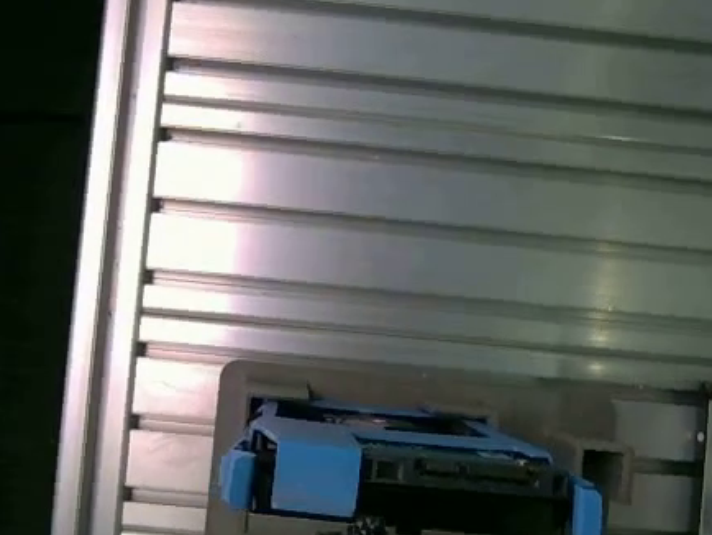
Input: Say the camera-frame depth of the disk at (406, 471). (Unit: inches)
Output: 7.9 in or so.
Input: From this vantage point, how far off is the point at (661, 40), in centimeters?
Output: About 38.7 cm.
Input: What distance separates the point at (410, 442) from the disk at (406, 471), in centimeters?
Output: 2.5 cm or so.
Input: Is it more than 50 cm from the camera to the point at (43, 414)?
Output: yep
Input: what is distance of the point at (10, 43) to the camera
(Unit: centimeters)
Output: I'd say 116.0 cm.
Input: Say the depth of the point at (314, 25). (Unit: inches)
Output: Looks like 14.5 in.
